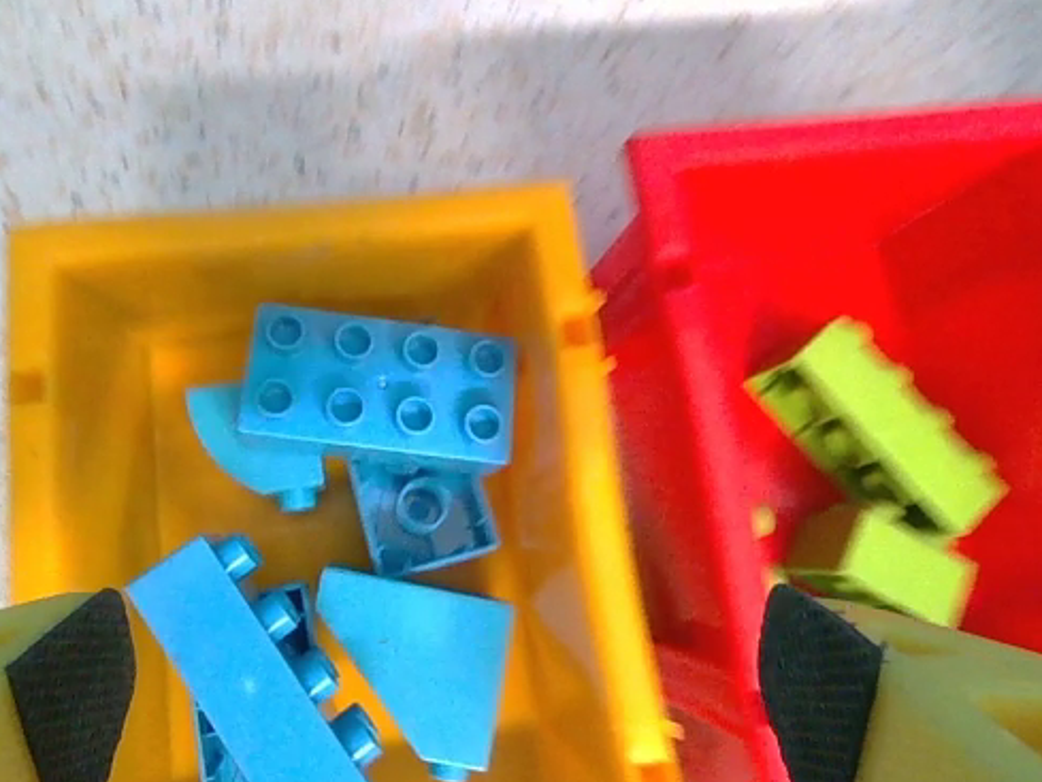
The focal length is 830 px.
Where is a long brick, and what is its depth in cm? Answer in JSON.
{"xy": [256, 689], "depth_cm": 17.1}
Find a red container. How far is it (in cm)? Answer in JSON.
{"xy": [864, 167], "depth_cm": 20.5}
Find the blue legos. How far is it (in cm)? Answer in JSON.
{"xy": [380, 384], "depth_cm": 19.3}
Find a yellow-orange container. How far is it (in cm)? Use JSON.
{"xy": [288, 231], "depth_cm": 17.6}
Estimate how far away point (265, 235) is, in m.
0.18
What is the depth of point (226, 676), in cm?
17.1
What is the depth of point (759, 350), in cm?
25.9
